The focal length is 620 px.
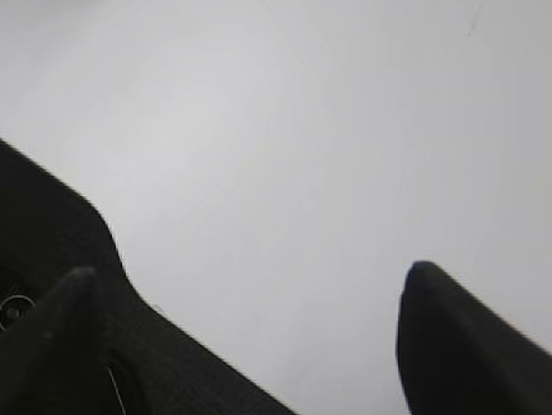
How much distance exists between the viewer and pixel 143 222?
308mm

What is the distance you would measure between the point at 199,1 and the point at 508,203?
19.7 cm

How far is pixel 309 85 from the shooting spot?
333 mm

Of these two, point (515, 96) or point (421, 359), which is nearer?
point (421, 359)

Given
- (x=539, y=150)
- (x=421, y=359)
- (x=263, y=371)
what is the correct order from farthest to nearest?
(x=539, y=150)
(x=263, y=371)
(x=421, y=359)

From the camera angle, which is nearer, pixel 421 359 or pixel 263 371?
pixel 421 359

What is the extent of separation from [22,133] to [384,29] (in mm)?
201

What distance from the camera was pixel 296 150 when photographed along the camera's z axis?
0.324m

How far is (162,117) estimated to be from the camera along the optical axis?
32.1 cm

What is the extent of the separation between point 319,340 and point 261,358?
29mm

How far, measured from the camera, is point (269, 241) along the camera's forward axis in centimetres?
31.2

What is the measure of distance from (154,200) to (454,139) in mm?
161

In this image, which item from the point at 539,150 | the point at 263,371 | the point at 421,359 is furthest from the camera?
the point at 539,150

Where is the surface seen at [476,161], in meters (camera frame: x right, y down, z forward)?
(0.106, -0.025, 0.332)

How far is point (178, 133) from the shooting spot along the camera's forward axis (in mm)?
320

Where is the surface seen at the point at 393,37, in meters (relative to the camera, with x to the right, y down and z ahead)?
(0.065, -0.094, 0.345)

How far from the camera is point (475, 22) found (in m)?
0.352

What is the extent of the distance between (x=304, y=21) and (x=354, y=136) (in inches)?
2.82

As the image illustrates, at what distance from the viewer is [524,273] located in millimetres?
320

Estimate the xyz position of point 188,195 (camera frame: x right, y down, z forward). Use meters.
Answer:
(-0.044, -0.006, 0.313)

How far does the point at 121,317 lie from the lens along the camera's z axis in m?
0.926

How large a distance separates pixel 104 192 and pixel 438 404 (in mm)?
237
